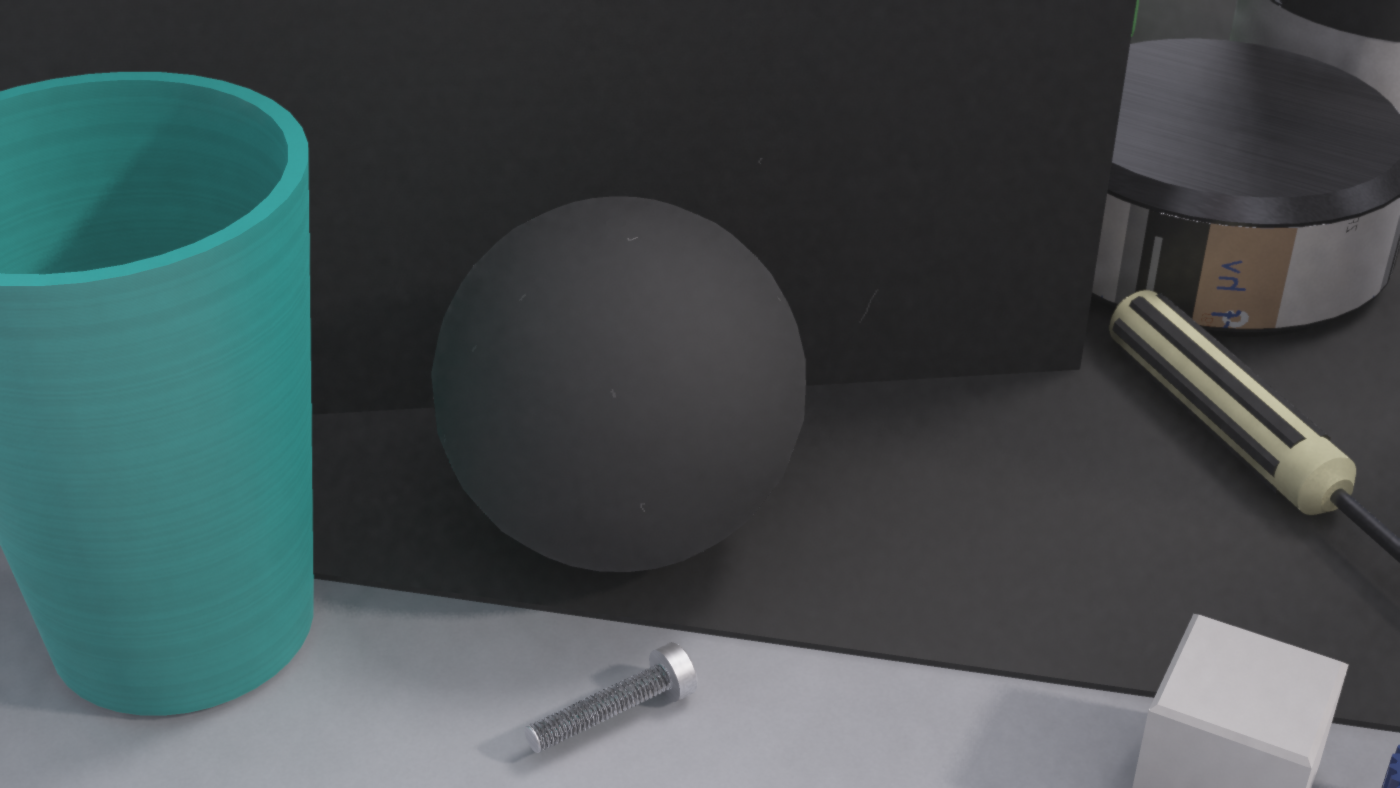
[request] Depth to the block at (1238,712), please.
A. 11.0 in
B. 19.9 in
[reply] A.
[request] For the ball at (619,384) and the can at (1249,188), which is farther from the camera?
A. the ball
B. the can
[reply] B.
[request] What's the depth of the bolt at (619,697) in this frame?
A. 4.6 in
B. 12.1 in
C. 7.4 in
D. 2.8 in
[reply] B.
